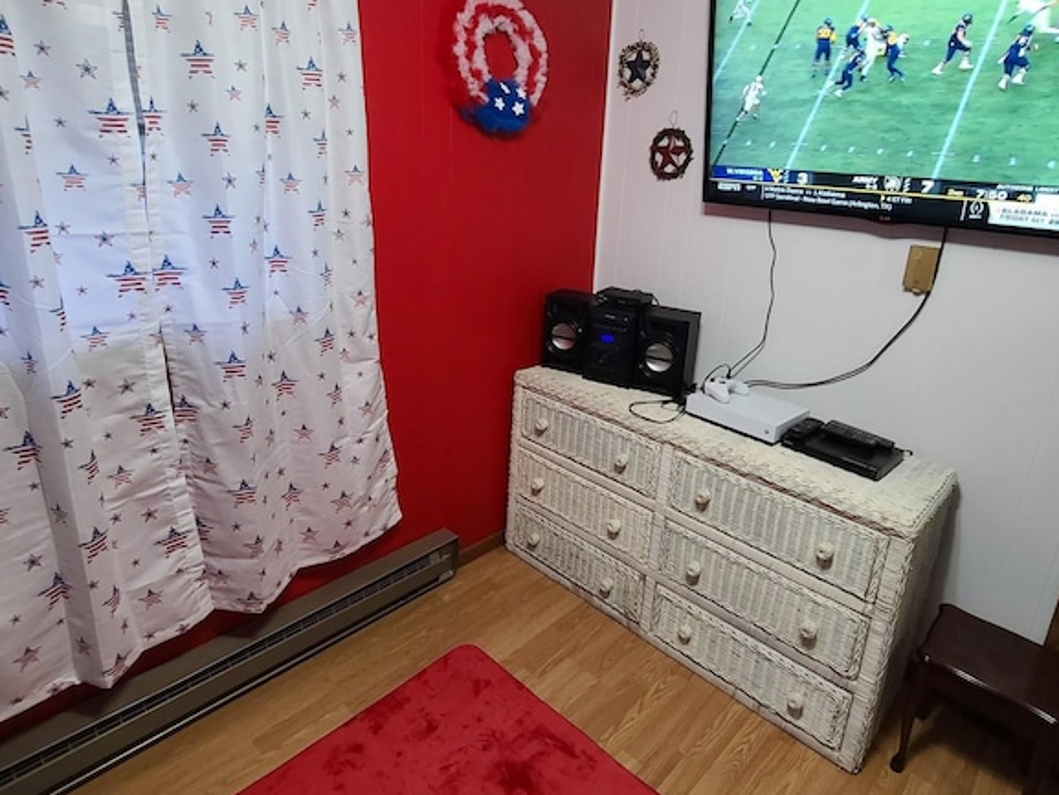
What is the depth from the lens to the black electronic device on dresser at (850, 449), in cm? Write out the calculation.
Edge pixels: (789, 427), (896, 467)
Actual size across the view ≈ 34.2 cm
Apparent size = √((896 - 789)² + (467 - 427)²) = 114 px
Focal length ≈ 670 px
Depth = focal length · actual size / apparent size = 670 · 34.2 / 114 = 201.0 cm
